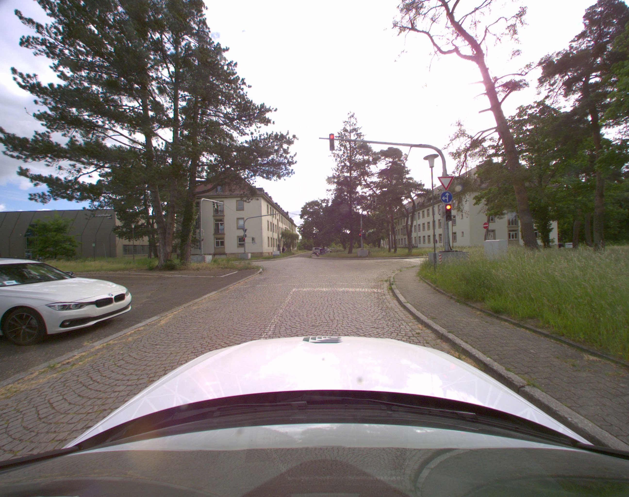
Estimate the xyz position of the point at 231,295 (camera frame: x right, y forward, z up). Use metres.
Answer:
(-3.09, 8.35, -1.69)

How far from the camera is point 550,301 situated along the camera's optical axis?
4.12m

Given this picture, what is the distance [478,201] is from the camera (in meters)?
24.5

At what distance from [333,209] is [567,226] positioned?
6913 centimetres

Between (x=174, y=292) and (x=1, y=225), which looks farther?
(x=1, y=225)

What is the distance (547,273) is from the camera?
5151 millimetres

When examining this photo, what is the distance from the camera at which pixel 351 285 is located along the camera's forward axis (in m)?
9.58

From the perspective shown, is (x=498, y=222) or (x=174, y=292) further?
(x=498, y=222)

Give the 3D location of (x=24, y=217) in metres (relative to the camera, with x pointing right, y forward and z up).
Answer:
(-57.21, 45.71, 5.78)

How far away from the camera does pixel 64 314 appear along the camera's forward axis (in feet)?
13.8

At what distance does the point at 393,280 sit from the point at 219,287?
24.6 feet

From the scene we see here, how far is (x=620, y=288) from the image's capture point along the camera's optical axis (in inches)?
131

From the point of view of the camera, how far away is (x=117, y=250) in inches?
1803

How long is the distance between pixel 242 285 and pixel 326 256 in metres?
27.8

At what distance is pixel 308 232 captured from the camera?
177 feet

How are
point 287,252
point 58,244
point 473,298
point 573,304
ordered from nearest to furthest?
1. point 573,304
2. point 473,298
3. point 58,244
4. point 287,252

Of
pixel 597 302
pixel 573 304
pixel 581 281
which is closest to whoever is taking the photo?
pixel 597 302

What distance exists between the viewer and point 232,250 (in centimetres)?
4531

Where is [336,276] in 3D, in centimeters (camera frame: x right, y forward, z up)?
(99, 1302, -157)

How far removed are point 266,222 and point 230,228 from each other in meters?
6.97

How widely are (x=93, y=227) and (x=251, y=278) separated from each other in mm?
51568

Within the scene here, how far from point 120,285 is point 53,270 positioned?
4.93 ft

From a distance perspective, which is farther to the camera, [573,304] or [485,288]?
[485,288]
